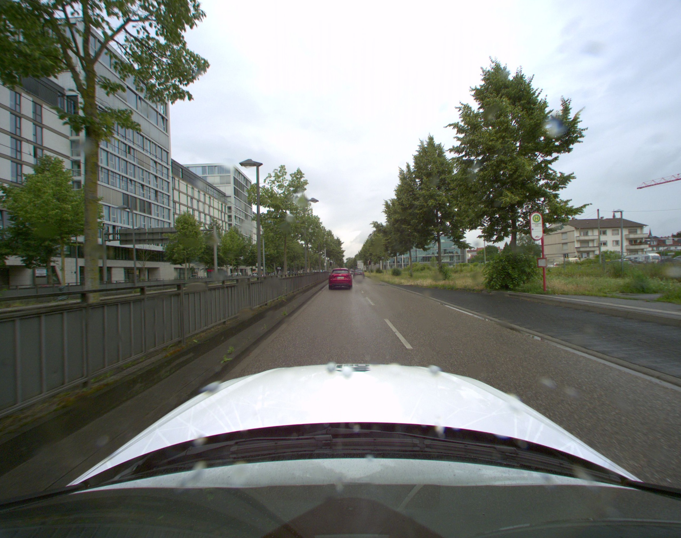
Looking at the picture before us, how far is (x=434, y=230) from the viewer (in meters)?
20.9

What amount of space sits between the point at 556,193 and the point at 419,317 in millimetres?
9804

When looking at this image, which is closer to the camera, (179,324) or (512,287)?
(179,324)

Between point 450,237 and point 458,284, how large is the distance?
29.2 ft

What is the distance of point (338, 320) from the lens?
754 cm

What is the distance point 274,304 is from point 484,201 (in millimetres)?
11090

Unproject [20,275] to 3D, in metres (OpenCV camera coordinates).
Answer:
(-40.62, 1.06, 31.86)

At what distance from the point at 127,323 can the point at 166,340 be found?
74cm

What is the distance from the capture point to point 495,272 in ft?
41.0

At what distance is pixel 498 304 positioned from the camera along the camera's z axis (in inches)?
379

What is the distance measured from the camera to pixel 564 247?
2669 inches

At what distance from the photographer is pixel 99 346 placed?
2.62 metres

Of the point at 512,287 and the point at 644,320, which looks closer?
the point at 644,320

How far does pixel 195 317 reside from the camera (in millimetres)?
4259

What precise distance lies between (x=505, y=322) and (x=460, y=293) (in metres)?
7.08

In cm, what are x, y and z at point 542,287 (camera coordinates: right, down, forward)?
(860, 87, 1110)

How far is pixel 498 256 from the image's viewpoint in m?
13.0

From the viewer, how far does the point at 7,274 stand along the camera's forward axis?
3186cm

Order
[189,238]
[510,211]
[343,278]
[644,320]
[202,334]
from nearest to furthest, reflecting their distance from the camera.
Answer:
[202,334], [644,320], [510,211], [343,278], [189,238]

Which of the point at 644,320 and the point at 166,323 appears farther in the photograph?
the point at 644,320

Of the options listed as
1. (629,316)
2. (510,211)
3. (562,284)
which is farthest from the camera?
(510,211)

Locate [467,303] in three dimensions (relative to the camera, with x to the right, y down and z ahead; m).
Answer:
(4.87, 1.42, 10.17)

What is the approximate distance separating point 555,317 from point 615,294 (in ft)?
16.3
